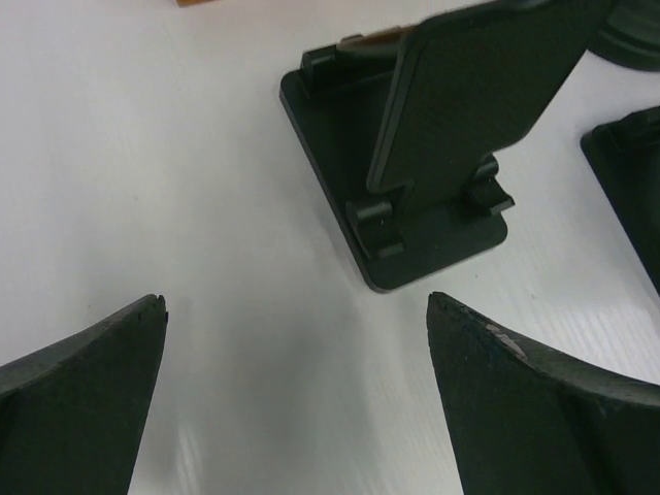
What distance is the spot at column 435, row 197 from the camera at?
Approximately 183 mm
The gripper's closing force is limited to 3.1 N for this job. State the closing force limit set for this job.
3.1 N
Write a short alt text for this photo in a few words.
Gripper above black stands on pale table
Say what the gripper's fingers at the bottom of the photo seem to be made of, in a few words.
black plastic or rubber
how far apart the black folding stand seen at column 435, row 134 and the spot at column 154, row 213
Approximately 120 mm
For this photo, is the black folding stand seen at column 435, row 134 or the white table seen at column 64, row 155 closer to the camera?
The black folding stand
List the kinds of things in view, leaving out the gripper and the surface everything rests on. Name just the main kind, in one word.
stands
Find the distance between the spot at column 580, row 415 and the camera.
Approximately 71 mm
